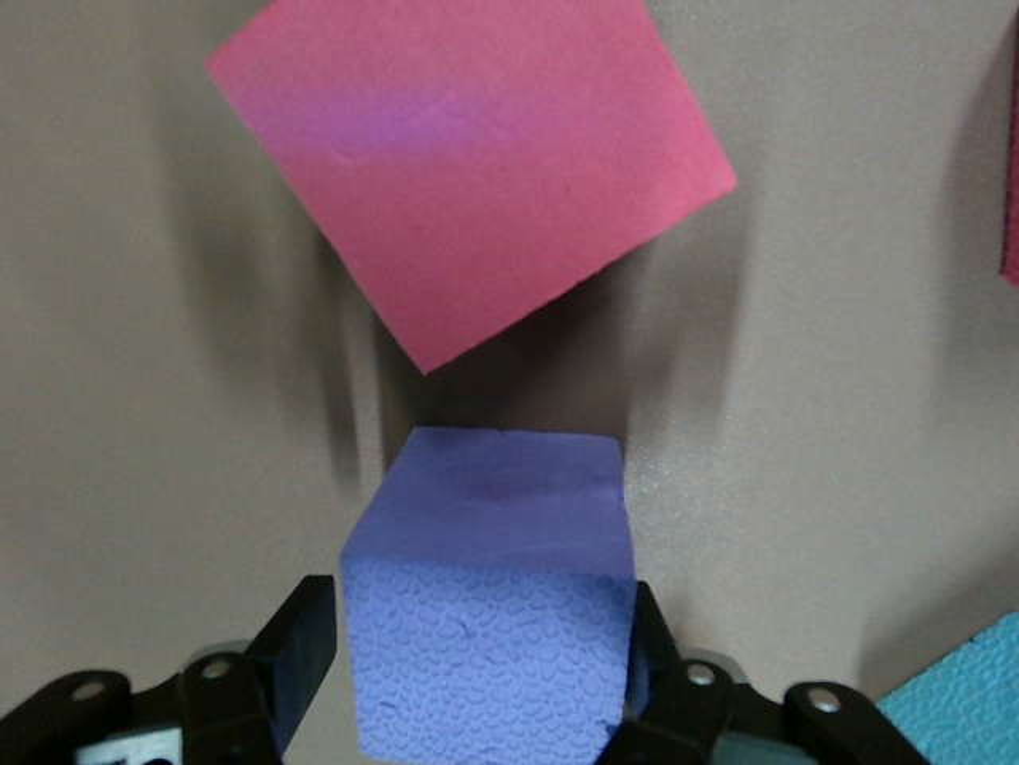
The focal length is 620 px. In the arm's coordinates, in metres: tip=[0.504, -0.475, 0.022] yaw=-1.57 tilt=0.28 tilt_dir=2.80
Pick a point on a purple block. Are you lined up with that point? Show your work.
Purple block: pixel (486, 561)
Spot straight below the gripper: (475, 622)
Error right in the image ≈ 0.008 m
Error up in the image ≈ 0.040 m
Image right, in the arm's axes = (cos(yaw), sin(yaw)) = (cos(-1.57), sin(-1.57)) = (0.001, -1.000)
Image up, in the arm's axes = (-sin(yaw), cos(yaw)) = (1.000, 0.001)
Move = error right × image right + error up × image up = 0.008 × (0.001, -1.000) + 0.040 × (1.000, 0.001) = (0.040, -0.008) m
Target = tip + move = (0.504, -0.475) + (0.040, -0.008) = (0.544, -0.483) m
Length of the move = √(0.040² + (-0.008)²) = 0.041 m
Lined up (within 0.02 m)? 0.041 ≥ 0.02, so no
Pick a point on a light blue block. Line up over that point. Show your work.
Light blue block: pixel (957, 710)
Spot straight below the gripper: (475, 622)
Error right in the image ≈ 0.136 m
Error up in the image ≈ -0.035 m
Image right, in the arm's axes = (cos(yaw), sin(yaw)) = (cos(-1.57), sin(-1.57)) = (0.001, -1.000)
Image up, in the arm's axes = (-sin(yaw), cos(yaw)) = (1.000, 0.001)
Move = error right × image right + error up × image up = 0.136 × (0.001, -1.000) + (-0.035) × (1.000, 0.001) = (-0.035, -0.136) m
Target = tip + move = (0.504, -0.475) + (-0.035, -0.136) = (0.469, -0.611) m
Length of the move = √((-0.035)² + (-0.136)²) = 0.140 m
Lined up to begin with (within 0.02 m)? 0.140 ≥ 0.02, so no
